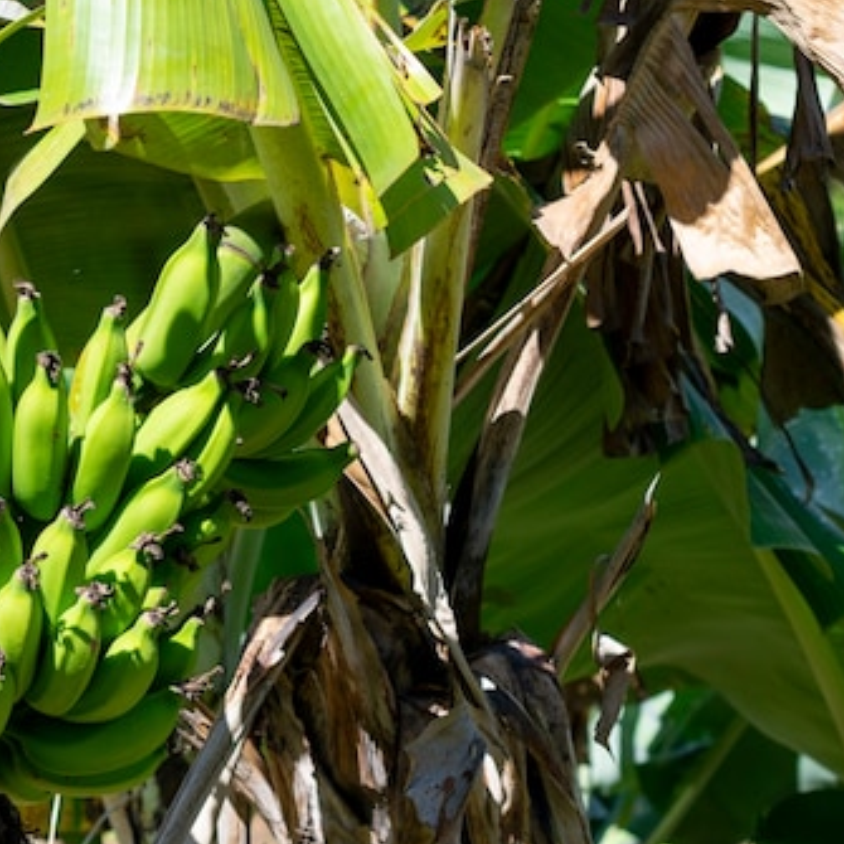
The green banana at (290, 364) is how far from the camera?
Answer:
1.88 m.
The bunch of green banana at (59, 515) is how far from the camera?
Answer:
1.76 m.
The dried brown leaf at (696, 167) is how far from the camera?
Answer:
2.10 m.
Point (129, 273) is how far from the camera?
Answer:
2.60 m.
Point (205, 290) is how far from the camera?
Answer:
1.83 m.
Point (139, 621) is how far from the camera?
Answer:
1.73 m.
Give the depth of point (61, 39) relative to the camera.
Answer:
1.71 m.
